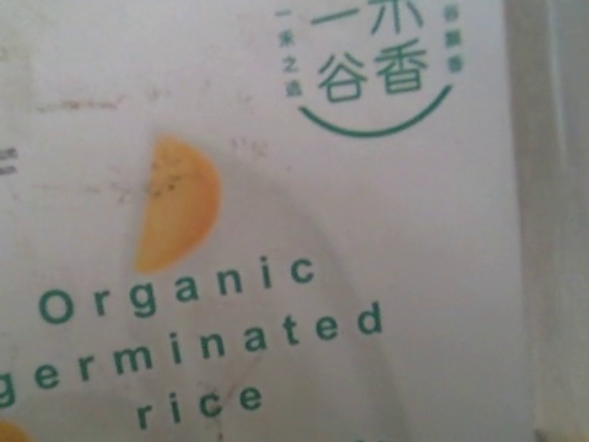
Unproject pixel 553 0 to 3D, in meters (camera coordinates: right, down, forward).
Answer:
(0.057, -0.048, 0.129)

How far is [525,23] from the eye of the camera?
128 mm

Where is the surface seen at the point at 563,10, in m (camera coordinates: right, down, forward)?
(0.059, -0.046, 0.129)

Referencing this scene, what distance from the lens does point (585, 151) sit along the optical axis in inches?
5.18

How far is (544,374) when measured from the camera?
0.13 meters

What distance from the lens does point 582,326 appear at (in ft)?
0.44

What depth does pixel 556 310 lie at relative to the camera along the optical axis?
5.26 inches

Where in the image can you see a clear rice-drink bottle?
(166, 252)

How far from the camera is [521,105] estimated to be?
12.9 centimetres

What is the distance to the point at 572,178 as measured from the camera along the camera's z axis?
132 mm

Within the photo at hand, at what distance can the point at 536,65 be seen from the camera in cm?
12.9
